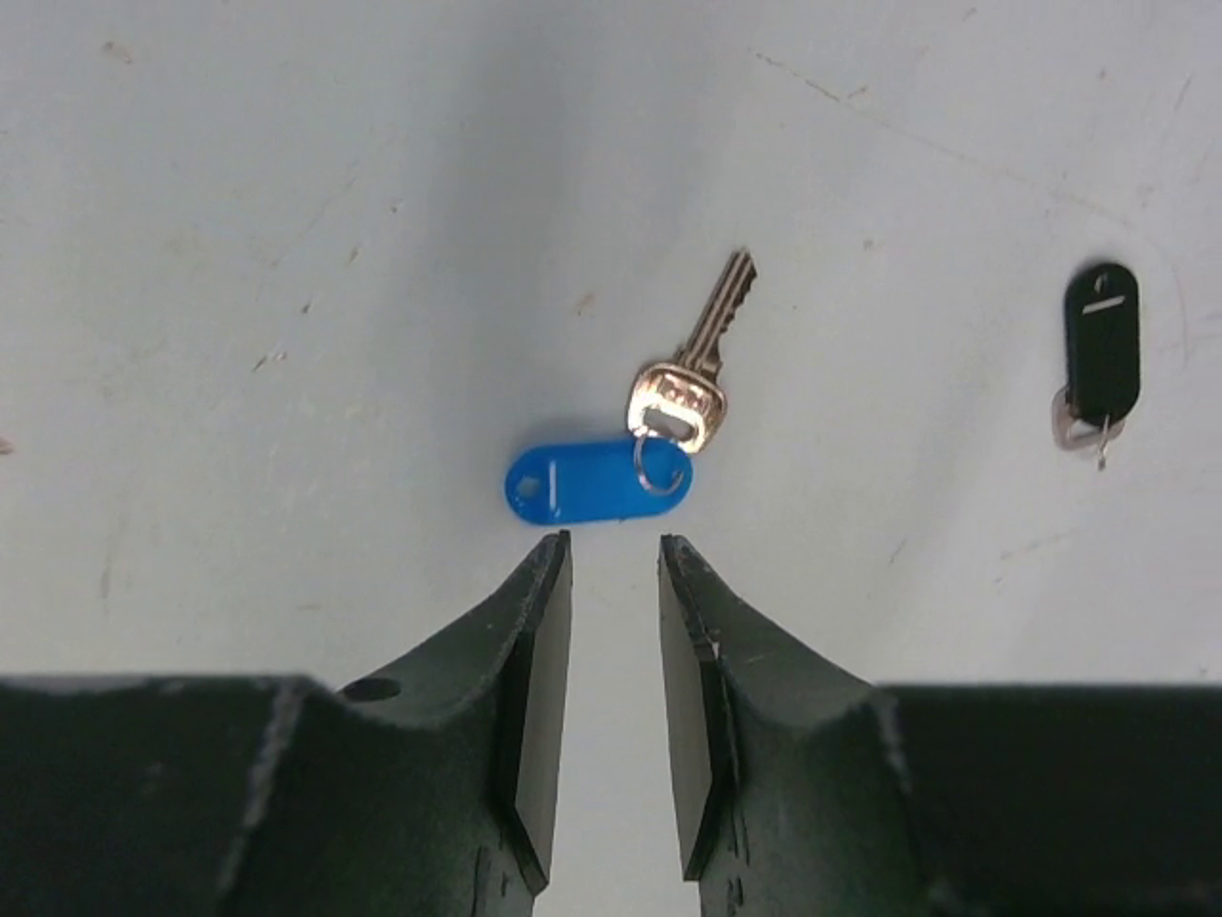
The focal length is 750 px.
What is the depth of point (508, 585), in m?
0.113
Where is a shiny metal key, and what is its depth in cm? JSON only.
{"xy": [676, 402], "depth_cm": 19.7}
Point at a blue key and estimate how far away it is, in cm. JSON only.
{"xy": [608, 478], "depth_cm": 19.2}
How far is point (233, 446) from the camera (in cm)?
17.5
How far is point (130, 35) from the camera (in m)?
0.149
